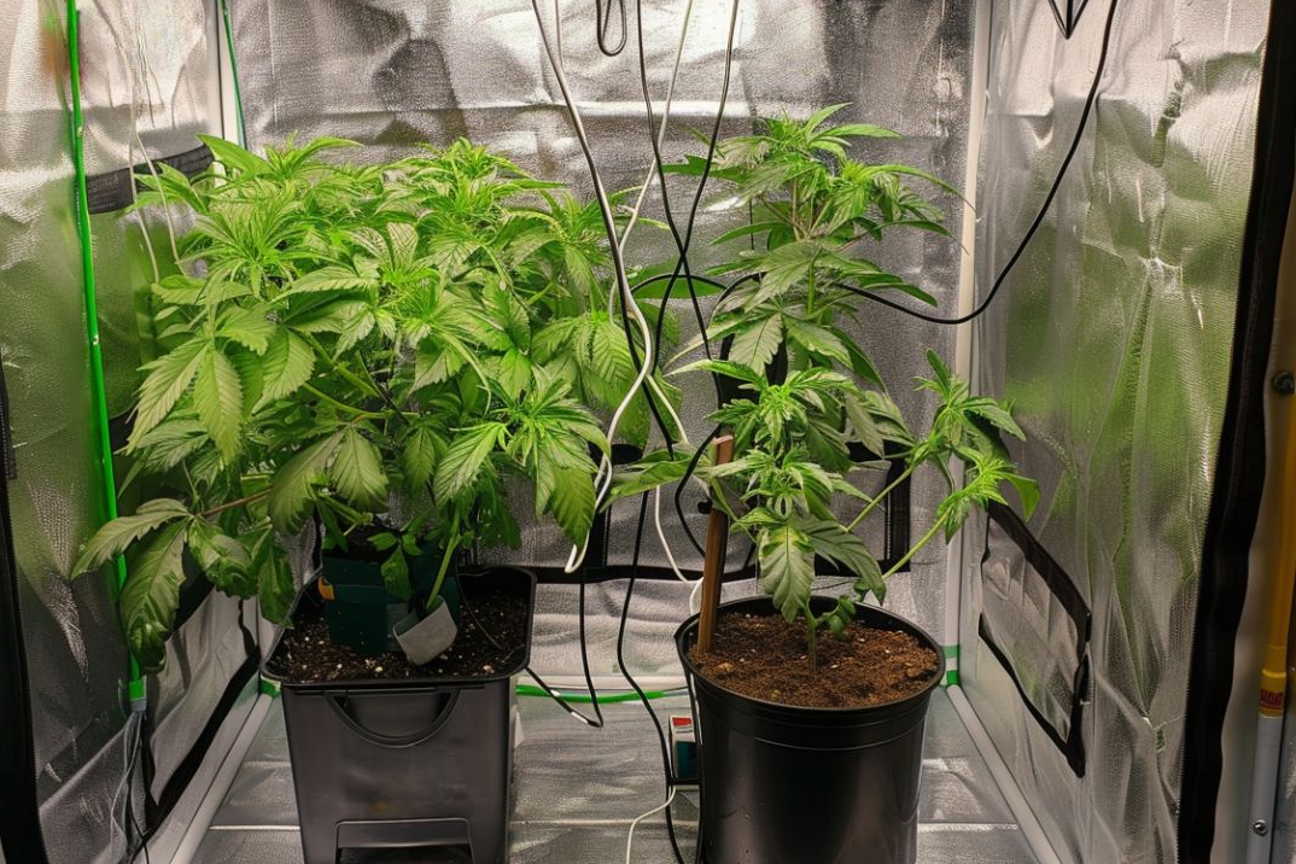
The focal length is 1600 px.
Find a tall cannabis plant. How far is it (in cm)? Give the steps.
Pixel: (362, 372)
Opposite edges: (75, 567), (601, 225)
Size in the image = √((601 - 75)² + (567 - 225)²) = 627 px
True size ≈ 64.2 cm
Distance = focal length · true size / size in the image = 1600 · 64.2 / 627 = 163.8 cm
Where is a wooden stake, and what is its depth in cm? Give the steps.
Pixel: (712, 554)
Opposite edges: (704, 651), (724, 436)
Size in the image = √((724 - 704)² + (651 - 436)²) = 216 px
True size ≈ 23.6 cm
Distance = focal length · true size / size in the image = 1600 · 23.6 / 216 = 174.8 cm
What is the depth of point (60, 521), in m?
1.629
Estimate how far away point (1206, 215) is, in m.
1.485
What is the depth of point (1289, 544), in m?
1.423
